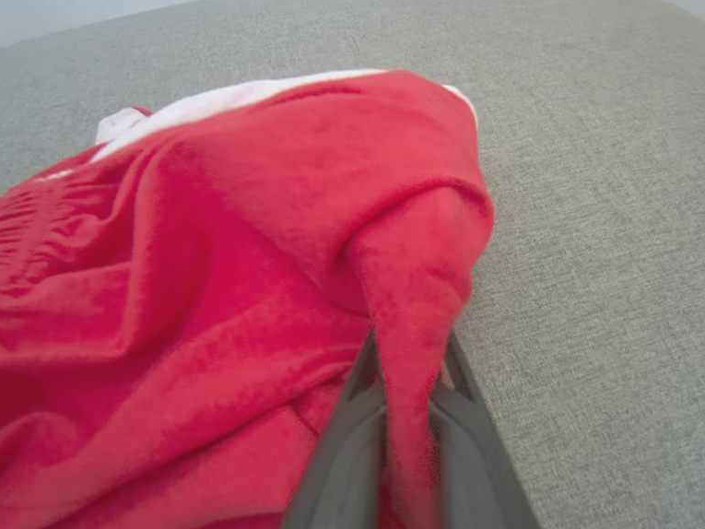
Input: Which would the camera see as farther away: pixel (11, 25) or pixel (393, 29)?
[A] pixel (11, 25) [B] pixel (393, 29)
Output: [A] pixel (11, 25)
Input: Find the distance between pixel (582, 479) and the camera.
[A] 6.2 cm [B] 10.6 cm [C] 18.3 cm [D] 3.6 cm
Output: [B] 10.6 cm
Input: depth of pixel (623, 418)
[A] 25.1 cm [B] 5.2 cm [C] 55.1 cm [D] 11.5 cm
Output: [D] 11.5 cm
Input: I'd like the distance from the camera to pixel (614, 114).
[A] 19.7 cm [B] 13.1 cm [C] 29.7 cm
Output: [A] 19.7 cm
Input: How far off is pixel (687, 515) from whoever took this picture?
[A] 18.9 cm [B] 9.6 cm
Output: [B] 9.6 cm
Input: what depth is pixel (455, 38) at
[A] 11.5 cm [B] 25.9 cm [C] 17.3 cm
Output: [B] 25.9 cm
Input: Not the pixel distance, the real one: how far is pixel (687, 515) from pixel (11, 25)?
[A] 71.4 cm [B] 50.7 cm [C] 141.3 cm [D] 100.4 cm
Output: [A] 71.4 cm
